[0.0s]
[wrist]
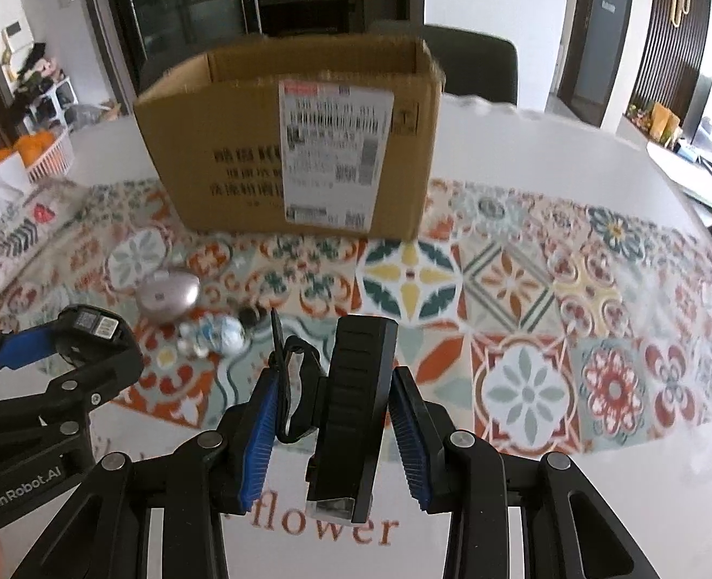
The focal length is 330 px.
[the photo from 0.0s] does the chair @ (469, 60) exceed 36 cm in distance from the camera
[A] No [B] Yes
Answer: B
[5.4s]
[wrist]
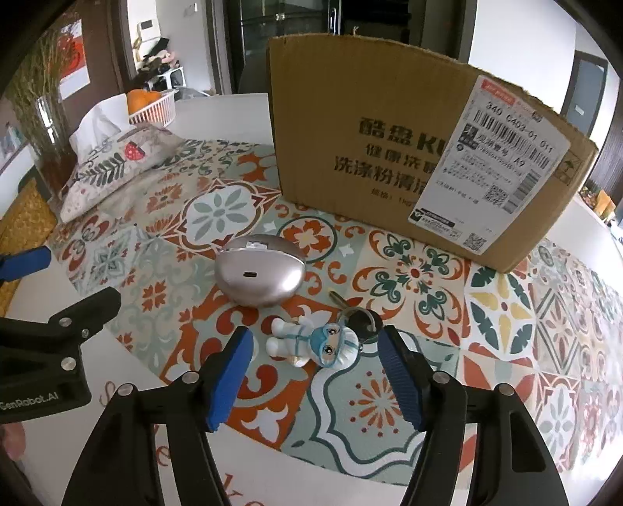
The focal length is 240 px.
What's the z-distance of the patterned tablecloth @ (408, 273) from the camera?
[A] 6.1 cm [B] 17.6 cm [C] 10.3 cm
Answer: B
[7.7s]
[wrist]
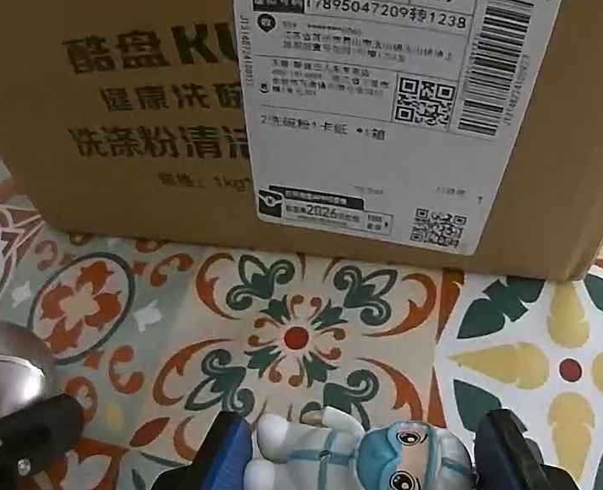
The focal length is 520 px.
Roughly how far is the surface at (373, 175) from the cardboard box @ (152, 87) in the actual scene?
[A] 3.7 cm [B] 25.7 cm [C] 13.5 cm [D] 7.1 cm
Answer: D
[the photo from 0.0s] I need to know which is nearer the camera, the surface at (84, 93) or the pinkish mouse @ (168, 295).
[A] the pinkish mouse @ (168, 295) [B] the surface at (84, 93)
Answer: A
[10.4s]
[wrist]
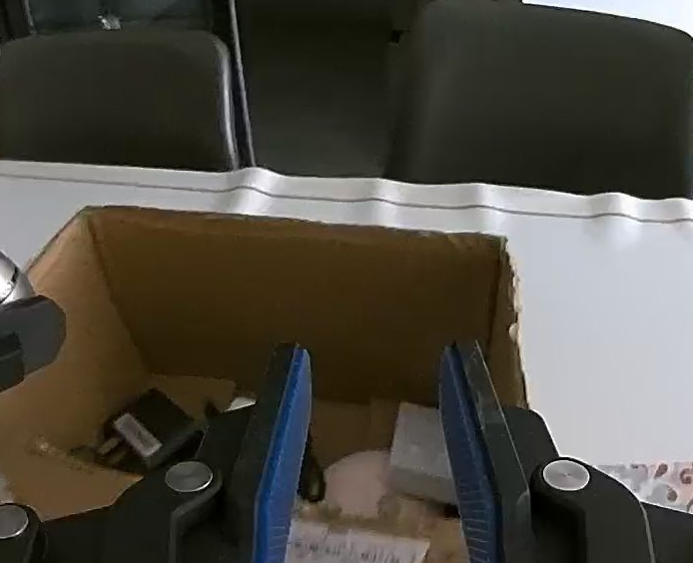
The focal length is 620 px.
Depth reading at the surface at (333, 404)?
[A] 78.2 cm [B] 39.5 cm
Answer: B
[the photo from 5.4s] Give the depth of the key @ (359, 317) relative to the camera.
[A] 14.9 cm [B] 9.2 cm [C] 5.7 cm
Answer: A
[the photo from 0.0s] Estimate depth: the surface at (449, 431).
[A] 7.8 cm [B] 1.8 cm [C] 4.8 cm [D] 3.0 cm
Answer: A
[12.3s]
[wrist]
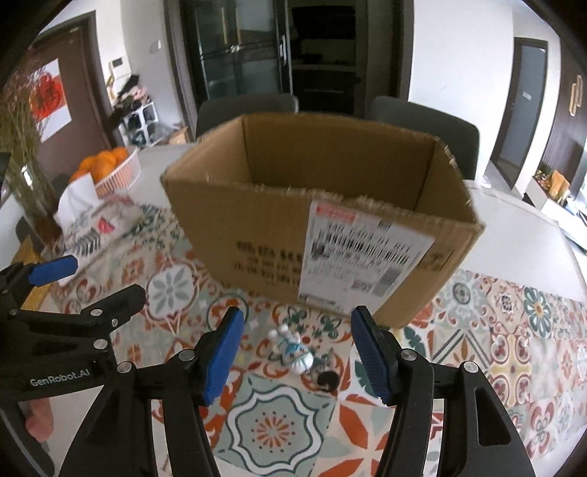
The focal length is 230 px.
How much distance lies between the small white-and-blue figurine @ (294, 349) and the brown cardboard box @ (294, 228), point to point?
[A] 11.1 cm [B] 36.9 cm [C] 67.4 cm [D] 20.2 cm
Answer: A
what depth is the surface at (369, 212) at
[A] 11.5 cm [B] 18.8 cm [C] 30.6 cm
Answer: A
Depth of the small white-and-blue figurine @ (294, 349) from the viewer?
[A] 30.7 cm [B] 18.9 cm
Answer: B
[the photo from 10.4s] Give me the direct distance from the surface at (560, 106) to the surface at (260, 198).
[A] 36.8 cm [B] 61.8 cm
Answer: A
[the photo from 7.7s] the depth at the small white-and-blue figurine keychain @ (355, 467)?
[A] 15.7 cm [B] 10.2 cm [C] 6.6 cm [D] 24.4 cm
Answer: B
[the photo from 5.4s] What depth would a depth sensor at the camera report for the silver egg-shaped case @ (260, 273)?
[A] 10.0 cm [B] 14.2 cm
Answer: B
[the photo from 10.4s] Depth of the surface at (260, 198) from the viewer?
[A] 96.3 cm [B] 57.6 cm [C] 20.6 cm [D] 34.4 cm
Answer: B
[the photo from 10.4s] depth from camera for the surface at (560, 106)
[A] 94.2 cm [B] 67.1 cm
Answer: B
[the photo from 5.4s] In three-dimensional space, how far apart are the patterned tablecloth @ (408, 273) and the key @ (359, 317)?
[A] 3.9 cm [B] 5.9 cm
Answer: B
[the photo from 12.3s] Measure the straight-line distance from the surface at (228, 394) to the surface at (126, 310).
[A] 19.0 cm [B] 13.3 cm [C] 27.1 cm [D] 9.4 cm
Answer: B
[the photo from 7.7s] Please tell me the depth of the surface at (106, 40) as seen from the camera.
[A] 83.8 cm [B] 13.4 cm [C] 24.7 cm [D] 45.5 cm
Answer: B
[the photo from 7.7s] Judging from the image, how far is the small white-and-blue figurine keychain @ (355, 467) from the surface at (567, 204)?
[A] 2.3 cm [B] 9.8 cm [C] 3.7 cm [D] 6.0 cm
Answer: B
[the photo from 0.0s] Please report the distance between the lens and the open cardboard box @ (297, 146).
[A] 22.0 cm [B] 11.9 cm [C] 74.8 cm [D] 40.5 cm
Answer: A
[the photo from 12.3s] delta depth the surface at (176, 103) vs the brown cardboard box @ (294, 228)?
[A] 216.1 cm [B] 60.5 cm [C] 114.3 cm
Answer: C
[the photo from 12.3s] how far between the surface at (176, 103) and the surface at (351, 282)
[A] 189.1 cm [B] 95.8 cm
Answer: A
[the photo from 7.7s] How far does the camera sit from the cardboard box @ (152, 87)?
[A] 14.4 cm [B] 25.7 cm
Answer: A
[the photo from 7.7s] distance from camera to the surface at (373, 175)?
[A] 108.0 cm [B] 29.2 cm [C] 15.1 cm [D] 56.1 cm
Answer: C
